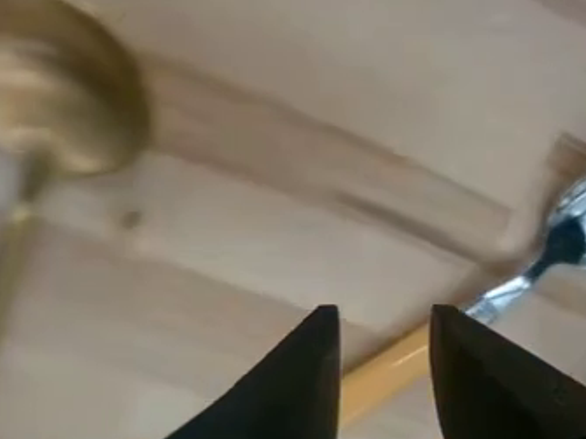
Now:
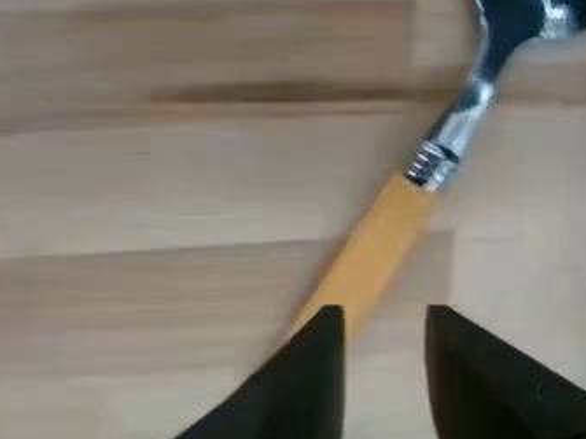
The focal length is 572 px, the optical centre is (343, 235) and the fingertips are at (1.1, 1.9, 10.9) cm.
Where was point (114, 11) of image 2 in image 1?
[350, 135]
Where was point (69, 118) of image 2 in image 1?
[274, 182]
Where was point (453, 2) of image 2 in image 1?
[532, 222]
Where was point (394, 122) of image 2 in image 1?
[462, 274]
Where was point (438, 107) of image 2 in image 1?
[495, 278]
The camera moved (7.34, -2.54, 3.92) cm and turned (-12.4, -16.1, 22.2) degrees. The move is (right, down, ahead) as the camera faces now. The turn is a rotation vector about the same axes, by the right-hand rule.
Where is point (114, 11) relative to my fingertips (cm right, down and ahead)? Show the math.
Match in image 1: (350, 135)
Lens distortion: small
Without the rotation = (350, 135) rotated by (12.4, 16.1, -22.2) degrees = (449, -31)
Disparity in x = 449 - 114 = 335 px
Pixels from centre = 449 - 343 = 106 px
Depth = (focal length * move right - pixels from centre * move ahead) / disparity = (572 * 7.34 - 106 * 3.92) / 335 = (4198.48 - 415.52) / 335 = 3782.96 / 335 = 11.3 cm
Right of the camera = (x - centre x) * depth / focal length = (114 - 343) * 11.3 / 572 = -4.5 cm
Down from the camera = (y - centre y) * depth / focal length = (11 - 235) * 11.3 / 572 = -4.4 cm
From the fingertips = (right, down, depth) - fingertips = (-4.5, -4.4, 11.3) - (1.1, 1.9, 10.9) = (-5.6, -6.3, 0.4) cm
Is that point where the fingertips would close? no
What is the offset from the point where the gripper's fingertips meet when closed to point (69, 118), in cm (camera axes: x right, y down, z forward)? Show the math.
Match in image 1: (274, 182)
Lens distortion: small
Without the rotation = (274, 182) rotated by (12.4, 16.1, -22.2) degrees = (392, 55)
Disparity in x = 392 - 69 = 323 px
Pixels from centre = 392 - 343 = 49 px
Depth = (focal length * move right - pixels from centre * move ahead) / disparity = (572 * 7.34 - 49 * 3.92) / 323 = (4198.48 - 192.08) / 323 = 4006.4 / 323 = 12.4 cm
Right of the camera = (x - centre x) * depth / focal length = (69 - 343) * 12.4 / 572 = -5.9 cm
Down from the camera = (y - centre y) * depth / focal length = (118 - 235) * 12.4 / 572 = -2.5 cm
From the fingertips = (right, down, depth) - fingertips = (-5.9, -2.5, 12.4) - (1.1, 1.9, 10.9) = (-7.0, -4.4, 1.5) cm
Is that point where the fingertips would close? no
